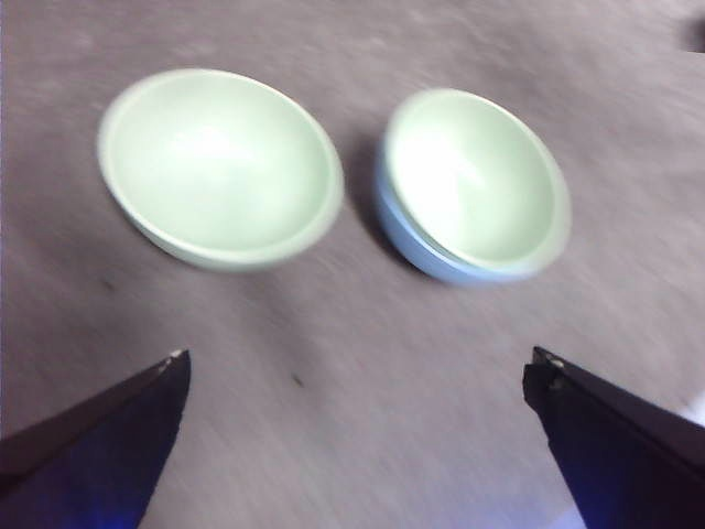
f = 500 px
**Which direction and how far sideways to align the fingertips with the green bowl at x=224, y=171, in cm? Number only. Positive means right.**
-9.8

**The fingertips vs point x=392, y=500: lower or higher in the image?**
higher

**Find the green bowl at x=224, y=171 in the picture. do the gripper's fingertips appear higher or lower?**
lower

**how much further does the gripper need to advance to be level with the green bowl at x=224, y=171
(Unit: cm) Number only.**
24.4

